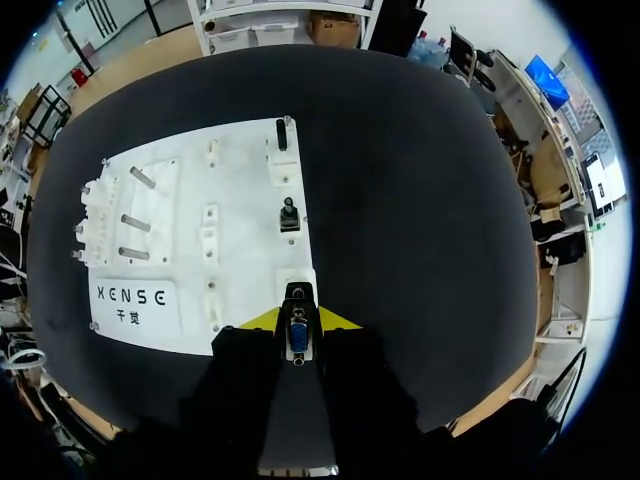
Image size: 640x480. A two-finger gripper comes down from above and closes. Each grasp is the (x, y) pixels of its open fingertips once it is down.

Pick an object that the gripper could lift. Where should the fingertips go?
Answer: [[261, 149], [302, 145]]

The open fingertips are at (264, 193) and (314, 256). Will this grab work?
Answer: Yes

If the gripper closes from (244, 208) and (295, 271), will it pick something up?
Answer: No

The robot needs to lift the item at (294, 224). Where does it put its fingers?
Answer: [[269, 221], [313, 221]]

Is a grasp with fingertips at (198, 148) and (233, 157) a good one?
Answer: Yes

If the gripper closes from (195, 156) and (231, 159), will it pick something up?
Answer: Yes

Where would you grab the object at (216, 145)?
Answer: [[202, 150], [228, 154]]

